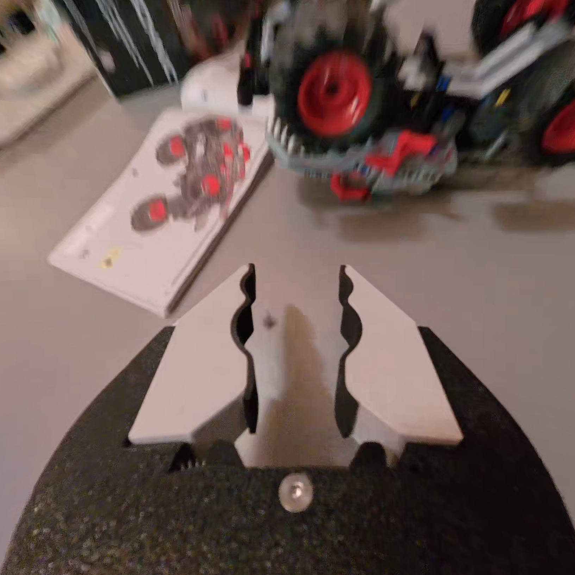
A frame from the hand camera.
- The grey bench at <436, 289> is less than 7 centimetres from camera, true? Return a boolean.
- false
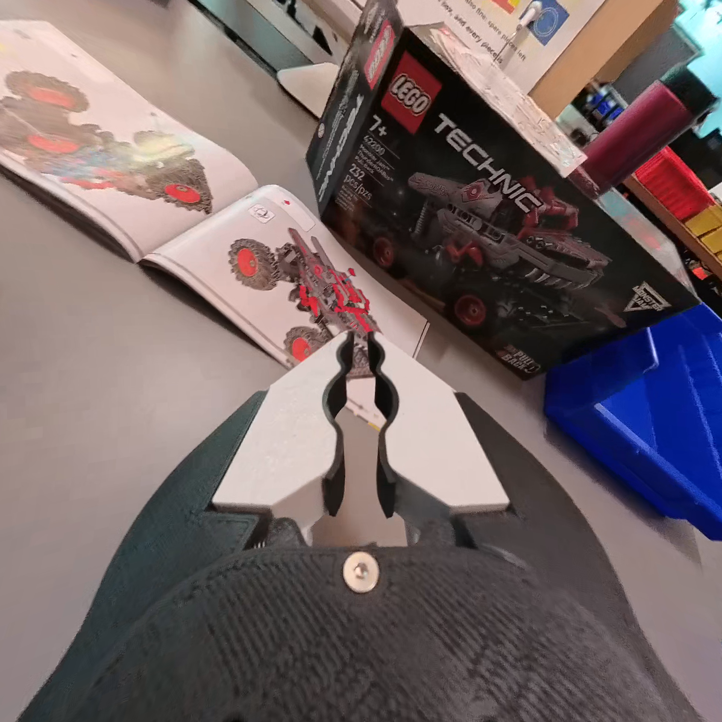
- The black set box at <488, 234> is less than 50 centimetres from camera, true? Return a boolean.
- true
